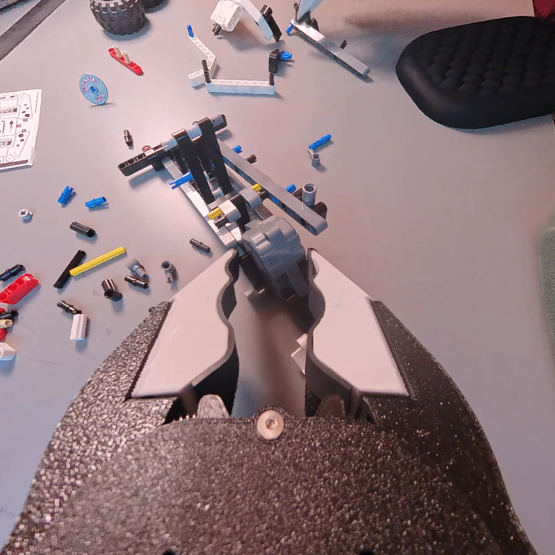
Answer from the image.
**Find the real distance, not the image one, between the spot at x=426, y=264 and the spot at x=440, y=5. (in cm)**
36.7 centimetres

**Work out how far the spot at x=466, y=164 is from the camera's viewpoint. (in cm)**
20.6 centimetres

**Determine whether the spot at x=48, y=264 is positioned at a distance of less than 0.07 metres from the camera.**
no

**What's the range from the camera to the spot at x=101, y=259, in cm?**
17.3 centimetres

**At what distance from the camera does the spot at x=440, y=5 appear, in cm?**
29.4 centimetres

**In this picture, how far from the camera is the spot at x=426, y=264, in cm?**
17.4 centimetres

